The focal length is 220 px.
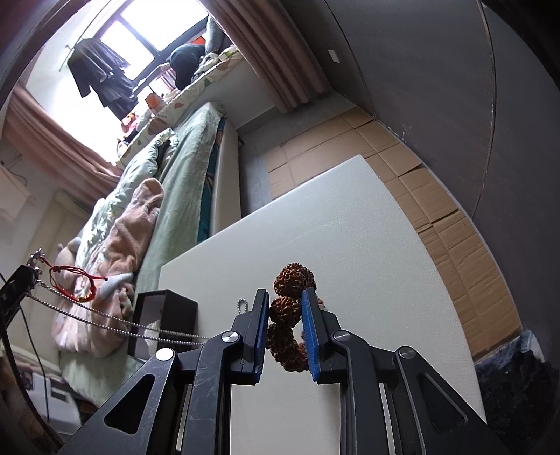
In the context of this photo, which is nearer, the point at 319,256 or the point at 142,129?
the point at 319,256

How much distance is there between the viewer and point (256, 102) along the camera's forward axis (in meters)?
1.404

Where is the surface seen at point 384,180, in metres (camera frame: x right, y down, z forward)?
(0.396, -0.237, 0.756)

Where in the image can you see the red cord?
[75,280]

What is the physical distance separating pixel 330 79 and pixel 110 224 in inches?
65.64

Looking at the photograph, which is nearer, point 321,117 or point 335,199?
point 335,199

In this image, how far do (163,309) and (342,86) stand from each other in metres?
1.507

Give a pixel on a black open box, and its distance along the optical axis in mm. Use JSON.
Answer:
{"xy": [165, 319], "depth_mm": 241}

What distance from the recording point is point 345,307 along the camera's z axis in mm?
194

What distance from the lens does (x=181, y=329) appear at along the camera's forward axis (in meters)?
0.261

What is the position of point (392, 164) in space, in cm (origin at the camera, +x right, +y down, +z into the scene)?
(45.2, -31.7, 76.9)

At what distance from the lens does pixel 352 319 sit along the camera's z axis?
18.5cm

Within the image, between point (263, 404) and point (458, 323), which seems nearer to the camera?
point (458, 323)

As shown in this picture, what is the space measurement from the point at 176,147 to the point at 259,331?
3.567ft

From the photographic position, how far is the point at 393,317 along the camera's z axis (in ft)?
0.540

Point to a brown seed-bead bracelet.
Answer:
(289, 308)

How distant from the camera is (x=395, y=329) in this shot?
0.519 ft

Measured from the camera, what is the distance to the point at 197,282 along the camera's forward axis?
326mm

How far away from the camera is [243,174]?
4.295ft

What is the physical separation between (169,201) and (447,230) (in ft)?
2.871
